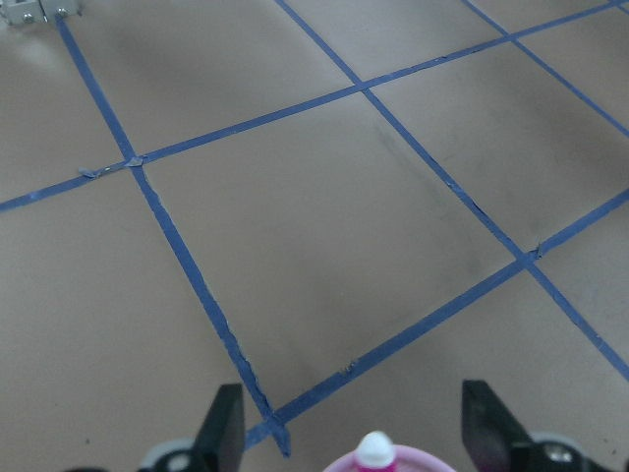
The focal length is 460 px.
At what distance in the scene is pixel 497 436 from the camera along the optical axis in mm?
119

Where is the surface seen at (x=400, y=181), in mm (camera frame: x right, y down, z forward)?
(76, -50, 416)

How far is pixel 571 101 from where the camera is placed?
1.702ft

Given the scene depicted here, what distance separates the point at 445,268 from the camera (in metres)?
0.37

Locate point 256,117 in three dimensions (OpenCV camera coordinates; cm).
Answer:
(-5.7, -11.3, 43.4)

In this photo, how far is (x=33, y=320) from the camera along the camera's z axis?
303 millimetres

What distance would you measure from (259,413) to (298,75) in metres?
0.34

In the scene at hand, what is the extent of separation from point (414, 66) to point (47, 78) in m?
0.37

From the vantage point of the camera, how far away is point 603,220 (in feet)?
1.40

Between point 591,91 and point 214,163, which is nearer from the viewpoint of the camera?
point 214,163

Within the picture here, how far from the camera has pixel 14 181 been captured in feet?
1.18

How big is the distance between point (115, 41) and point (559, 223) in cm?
46.7

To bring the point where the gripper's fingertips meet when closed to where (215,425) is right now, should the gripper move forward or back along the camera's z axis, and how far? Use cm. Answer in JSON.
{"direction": "back", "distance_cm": 3.6}

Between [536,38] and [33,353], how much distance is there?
636mm

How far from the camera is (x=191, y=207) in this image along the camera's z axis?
1.208ft

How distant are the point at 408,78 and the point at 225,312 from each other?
331 millimetres

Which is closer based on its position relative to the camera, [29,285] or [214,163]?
[29,285]

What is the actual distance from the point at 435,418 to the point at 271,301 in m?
0.14

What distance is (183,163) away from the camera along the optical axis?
0.39 m

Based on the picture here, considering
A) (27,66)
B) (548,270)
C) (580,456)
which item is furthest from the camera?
(27,66)

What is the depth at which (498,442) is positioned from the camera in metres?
0.12

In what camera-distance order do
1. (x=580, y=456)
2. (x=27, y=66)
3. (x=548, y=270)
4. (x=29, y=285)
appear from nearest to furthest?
(x=580, y=456), (x=29, y=285), (x=548, y=270), (x=27, y=66)

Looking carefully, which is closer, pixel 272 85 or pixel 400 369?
pixel 400 369

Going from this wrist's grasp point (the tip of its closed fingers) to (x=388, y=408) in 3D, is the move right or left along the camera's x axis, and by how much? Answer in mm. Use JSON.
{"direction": "right", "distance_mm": 36}

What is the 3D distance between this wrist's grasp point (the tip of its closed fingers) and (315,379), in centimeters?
15.3

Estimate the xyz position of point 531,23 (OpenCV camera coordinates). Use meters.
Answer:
(0.283, -0.281, 0.601)

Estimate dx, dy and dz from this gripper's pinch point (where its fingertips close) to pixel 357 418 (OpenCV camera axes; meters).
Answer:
(0.015, 0.061, 0.138)
